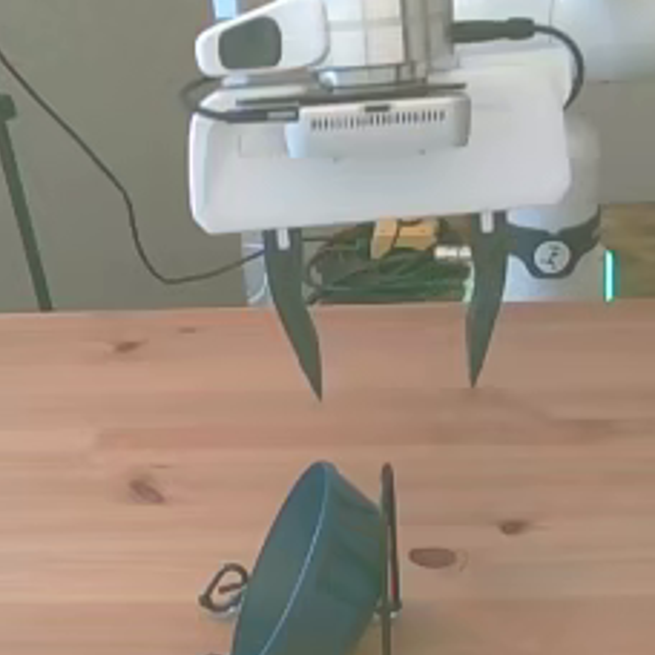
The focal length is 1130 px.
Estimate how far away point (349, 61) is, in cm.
53.6
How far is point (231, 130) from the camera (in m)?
0.567
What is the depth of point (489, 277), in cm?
60.5
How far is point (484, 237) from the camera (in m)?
0.598
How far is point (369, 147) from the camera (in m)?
0.573
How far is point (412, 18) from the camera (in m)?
0.533
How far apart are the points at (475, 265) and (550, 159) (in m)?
0.068
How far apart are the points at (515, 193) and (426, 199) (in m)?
0.046
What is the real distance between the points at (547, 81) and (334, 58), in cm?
11.0
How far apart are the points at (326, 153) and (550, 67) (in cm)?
12.3
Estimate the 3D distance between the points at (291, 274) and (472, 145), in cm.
11.7
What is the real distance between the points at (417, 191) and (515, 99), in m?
0.067
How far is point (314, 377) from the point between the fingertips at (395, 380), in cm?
4.7
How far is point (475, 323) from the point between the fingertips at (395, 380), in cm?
5.8
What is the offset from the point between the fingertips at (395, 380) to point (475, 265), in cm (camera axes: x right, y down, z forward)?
4.3, -6.1, -3.2
